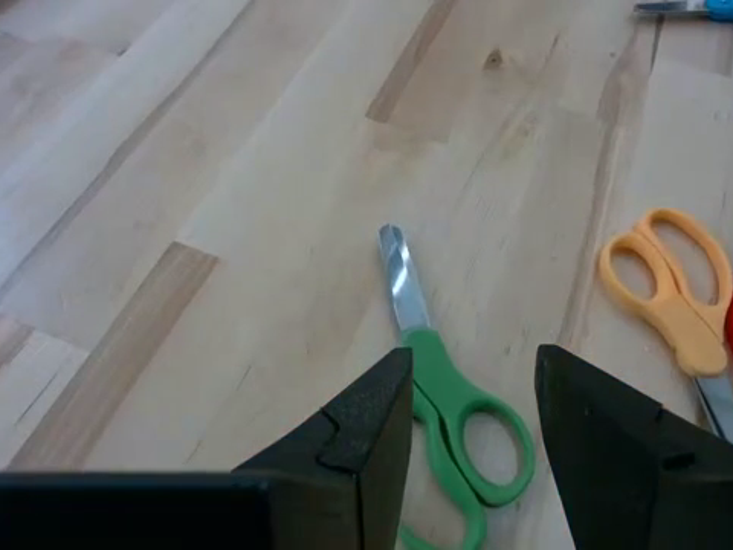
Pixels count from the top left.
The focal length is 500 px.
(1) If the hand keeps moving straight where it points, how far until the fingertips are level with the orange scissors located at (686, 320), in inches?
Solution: The orange scissors located at (686, 320) lies ahead of the gripper tips, along the gripper axis, by 3.3 inches.
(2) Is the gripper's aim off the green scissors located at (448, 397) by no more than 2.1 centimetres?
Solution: No
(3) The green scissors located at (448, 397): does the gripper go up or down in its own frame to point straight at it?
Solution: To aim directly at the green scissors located at (448, 397), the end effector must shift, in its own frame, down.
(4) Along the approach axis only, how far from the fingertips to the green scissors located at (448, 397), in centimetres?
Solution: The forward offset of the green scissors located at (448, 397) from the gripper's fingertips along the gripper's pointing direction is 5.7 centimetres.
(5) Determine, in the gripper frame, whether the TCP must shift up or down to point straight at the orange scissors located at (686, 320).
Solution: To aim directly at the orange scissors located at (686, 320), the end effector must shift, in its own frame, down.
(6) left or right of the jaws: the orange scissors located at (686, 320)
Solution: To reach the orange scissors located at (686, 320), the hand has to go right.
